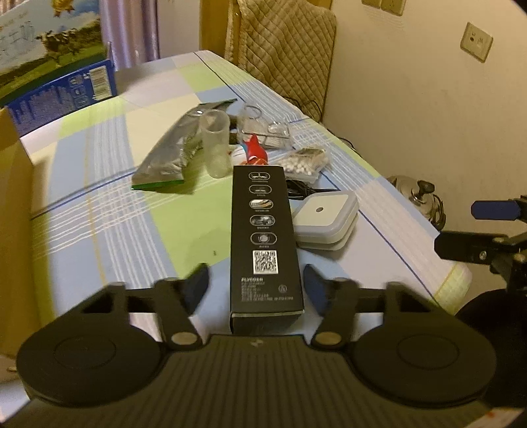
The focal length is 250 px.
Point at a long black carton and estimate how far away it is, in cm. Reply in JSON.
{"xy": [263, 230], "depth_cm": 16.4}
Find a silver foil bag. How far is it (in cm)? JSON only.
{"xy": [174, 148], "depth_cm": 26.5}
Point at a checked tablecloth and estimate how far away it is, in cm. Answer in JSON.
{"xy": [115, 197], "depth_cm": 27.2}
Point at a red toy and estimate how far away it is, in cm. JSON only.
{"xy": [255, 151], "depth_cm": 27.6}
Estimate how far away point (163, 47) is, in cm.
104.4
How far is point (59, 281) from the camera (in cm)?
19.4
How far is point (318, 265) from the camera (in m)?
0.239
